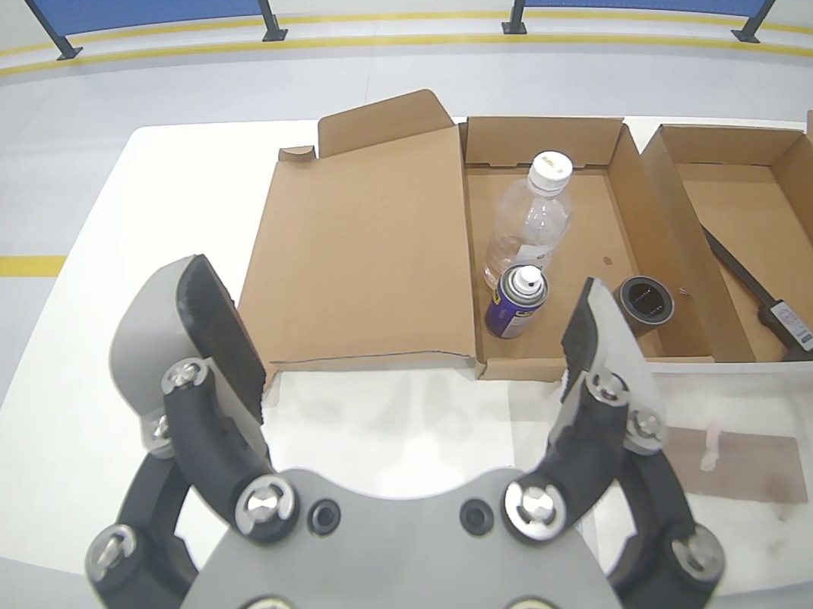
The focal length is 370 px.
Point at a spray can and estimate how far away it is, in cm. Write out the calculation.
Location: (516, 300)
Edge pixels: (494, 293), (538, 310)
Size in pixels = sqrt((538 - 494)^2 + (310 - 293)^2) = 47 px
Real size: about 4.0 cm
Distance = focal length * real size / size in pixels = 370 * 4.0 / 47 = 31.5 cm
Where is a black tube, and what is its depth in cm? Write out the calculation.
Location: (646, 300)
Edge pixels: (633, 276), (658, 325)
Size in pixels = sqrt((658 - 633)^2 + (325 - 276)^2) = 55 px
Real size: about 5.0 cm
Distance = focal length * real size / size in pixels = 370 * 5.0 / 55 = 33.6 cm
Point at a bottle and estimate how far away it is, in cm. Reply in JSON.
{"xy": [529, 223], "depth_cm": 30.7}
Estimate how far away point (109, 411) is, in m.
0.376
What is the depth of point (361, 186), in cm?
47.3
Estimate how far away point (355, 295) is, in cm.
39.6
